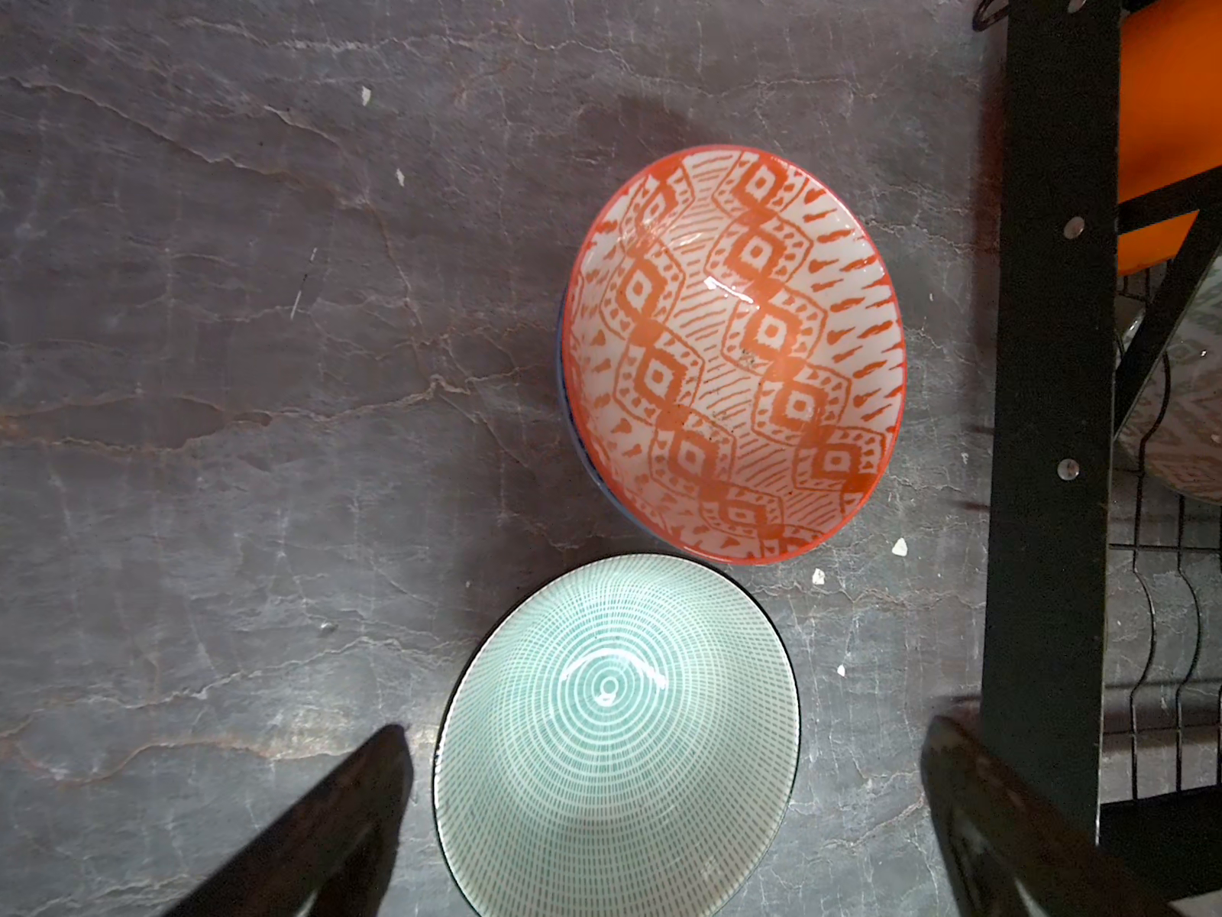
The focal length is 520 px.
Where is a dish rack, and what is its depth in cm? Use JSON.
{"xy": [1209, 766], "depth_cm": 32.1}
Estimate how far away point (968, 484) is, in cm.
27.1
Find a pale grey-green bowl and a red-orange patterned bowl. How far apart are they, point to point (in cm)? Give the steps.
Pale grey-green bowl: pixel (619, 740), depth ≈ 19.9 cm
Red-orange patterned bowl: pixel (730, 322), depth ≈ 20.1 cm
Gap in the image plane ≈ 15.6 cm
Depth gap = 20.1 - 19.9 = 0.2 cm
Straight-line distance = sqrt(gap in the image plane^2 + depth gap^2) = sqrt(15.6^2 + 0.2^2) = 15.6 cm
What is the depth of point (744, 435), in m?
0.202
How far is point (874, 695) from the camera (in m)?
0.251
